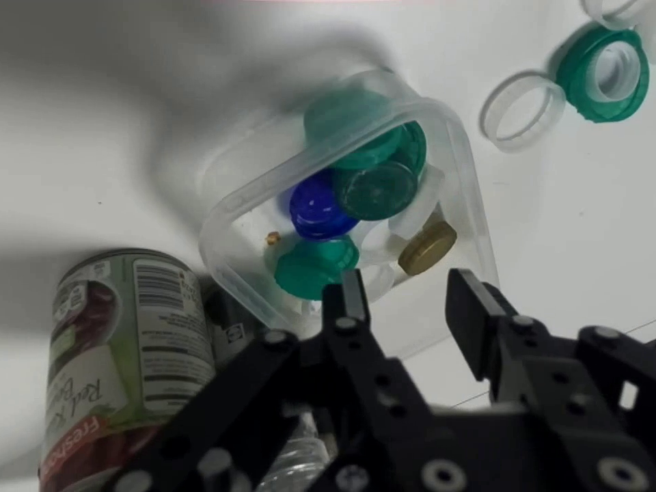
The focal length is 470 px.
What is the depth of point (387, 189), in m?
0.217
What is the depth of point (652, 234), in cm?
39.9
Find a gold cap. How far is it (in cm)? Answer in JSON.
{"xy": [432, 241], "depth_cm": 27.2}
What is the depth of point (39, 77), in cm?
16.3
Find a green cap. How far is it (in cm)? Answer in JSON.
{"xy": [603, 111], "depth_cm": 23.5}
